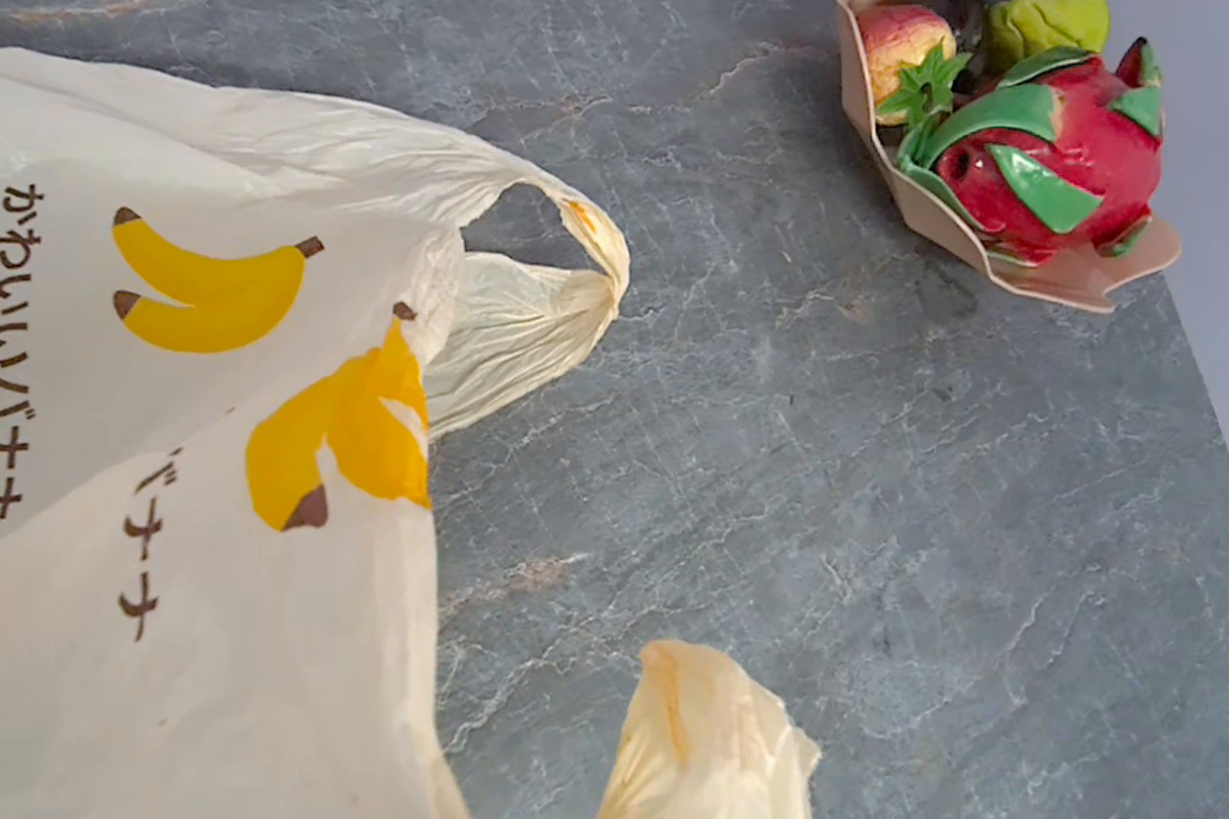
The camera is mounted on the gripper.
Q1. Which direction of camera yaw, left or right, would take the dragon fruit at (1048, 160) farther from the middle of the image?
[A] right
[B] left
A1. B

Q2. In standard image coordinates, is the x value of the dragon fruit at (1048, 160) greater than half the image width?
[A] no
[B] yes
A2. B

